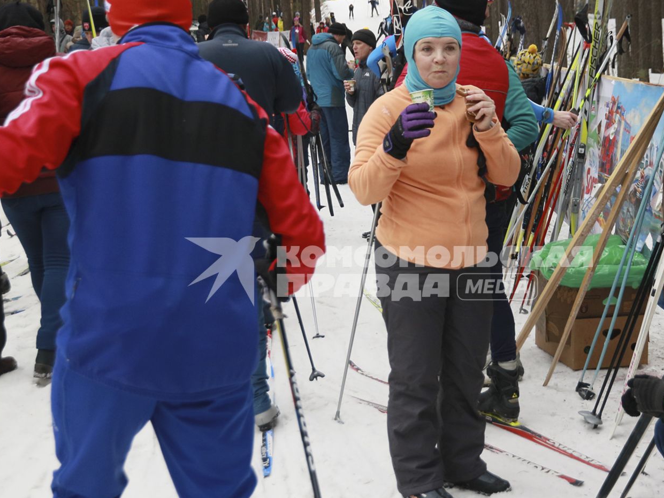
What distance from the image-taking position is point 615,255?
471 centimetres

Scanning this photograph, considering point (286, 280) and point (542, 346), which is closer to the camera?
point (286, 280)

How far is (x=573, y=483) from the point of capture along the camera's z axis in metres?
3.43

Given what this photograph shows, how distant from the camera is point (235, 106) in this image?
6.58 ft

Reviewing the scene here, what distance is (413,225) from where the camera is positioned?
10.2ft

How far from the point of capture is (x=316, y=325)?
18.2 ft

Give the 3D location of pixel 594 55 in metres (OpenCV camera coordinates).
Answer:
(1.71, -1.25, 5.34)

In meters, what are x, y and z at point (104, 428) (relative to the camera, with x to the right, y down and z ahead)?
(-0.53, 0.42, 1.96)

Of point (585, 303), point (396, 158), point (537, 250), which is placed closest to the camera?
point (396, 158)

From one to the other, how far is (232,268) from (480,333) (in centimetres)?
148

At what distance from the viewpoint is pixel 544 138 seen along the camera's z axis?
5.76m

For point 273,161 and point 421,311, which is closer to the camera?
point 273,161

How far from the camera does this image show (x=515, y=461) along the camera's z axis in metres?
3.69

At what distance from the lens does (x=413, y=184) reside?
3.09 m

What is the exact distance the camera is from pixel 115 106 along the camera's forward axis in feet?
6.22

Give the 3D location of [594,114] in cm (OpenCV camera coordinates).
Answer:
(206, -106, 646)

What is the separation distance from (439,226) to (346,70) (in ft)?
24.3

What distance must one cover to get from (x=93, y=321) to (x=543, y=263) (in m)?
3.43

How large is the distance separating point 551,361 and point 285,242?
3.08 metres

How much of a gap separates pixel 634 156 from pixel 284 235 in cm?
253

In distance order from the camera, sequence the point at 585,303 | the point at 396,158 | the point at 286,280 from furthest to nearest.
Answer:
the point at 585,303 → the point at 396,158 → the point at 286,280

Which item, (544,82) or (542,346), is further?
(544,82)

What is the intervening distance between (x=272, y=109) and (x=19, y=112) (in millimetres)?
2743
